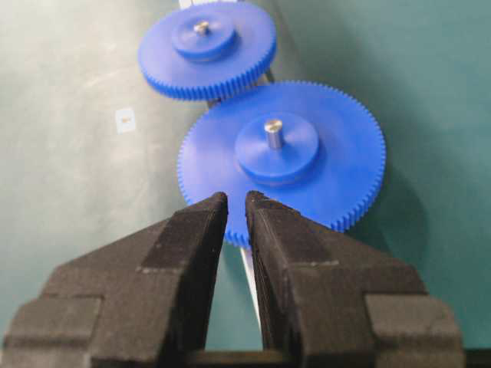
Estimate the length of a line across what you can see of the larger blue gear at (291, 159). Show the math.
Actual span ≈ 14.7 cm
Edge pixels: (178, 178), (384, 145)
Apparent span = √((384 - 178)² + (178 - 145)²) = 209 px
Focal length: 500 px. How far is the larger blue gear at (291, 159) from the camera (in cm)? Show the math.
Distance from the camera = focal length × actual span / apparent span = 500 × 14.7 / 209 = 35.2 cm
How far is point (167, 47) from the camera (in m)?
0.422
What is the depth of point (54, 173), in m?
0.453
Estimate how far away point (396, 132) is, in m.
0.412
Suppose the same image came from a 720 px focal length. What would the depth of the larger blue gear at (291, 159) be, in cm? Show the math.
Distance from the camera = focal length × actual span / apparent span = 720 × 14.7 / 209 = 50.6 cm
